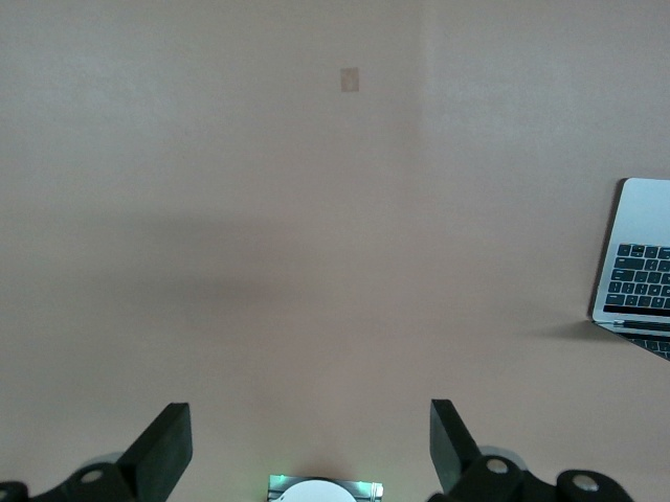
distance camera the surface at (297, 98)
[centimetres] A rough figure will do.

54 centimetres.

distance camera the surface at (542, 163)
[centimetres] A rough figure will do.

55 centimetres.

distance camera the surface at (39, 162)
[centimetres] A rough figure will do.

57 centimetres.

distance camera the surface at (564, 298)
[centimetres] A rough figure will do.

59 centimetres.

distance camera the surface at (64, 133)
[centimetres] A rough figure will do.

56 centimetres.

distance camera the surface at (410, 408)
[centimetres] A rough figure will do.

65 centimetres.

